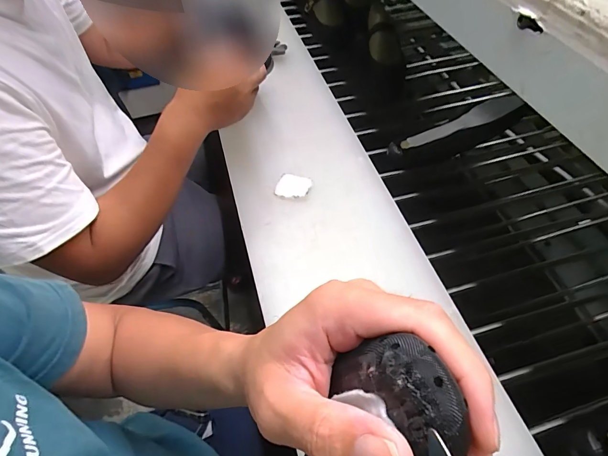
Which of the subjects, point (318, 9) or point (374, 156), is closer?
point (374, 156)

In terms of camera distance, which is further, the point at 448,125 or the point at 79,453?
the point at 448,125

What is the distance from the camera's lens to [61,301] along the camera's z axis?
32.0 cm

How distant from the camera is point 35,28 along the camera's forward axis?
0.46m

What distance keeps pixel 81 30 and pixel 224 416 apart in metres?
0.68

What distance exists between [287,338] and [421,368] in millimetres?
70

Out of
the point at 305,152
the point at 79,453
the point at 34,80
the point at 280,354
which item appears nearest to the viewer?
the point at 280,354

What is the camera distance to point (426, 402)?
0.436ft

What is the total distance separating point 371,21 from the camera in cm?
87.9

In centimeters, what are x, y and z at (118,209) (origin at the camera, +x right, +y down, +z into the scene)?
(-24.1, -2.5, 47.7)

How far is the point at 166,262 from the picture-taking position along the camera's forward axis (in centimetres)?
66.1

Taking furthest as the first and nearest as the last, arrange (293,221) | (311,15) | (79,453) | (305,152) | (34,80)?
(311,15), (305,152), (293,221), (34,80), (79,453)

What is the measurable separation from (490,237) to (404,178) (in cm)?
22.8

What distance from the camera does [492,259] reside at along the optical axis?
2.516ft

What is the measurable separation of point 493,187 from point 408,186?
161 mm

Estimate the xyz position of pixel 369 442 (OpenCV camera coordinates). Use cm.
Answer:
(2.2, 7.4, 12.6)

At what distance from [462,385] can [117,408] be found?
52.0 centimetres

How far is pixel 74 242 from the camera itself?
0.41m

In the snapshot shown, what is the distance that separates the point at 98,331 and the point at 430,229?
0.63 metres

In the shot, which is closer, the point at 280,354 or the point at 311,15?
the point at 280,354

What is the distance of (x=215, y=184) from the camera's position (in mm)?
1112

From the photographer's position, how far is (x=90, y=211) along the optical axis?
16.98 inches

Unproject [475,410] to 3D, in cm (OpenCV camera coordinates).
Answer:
(6.5, 6.9, 13.8)
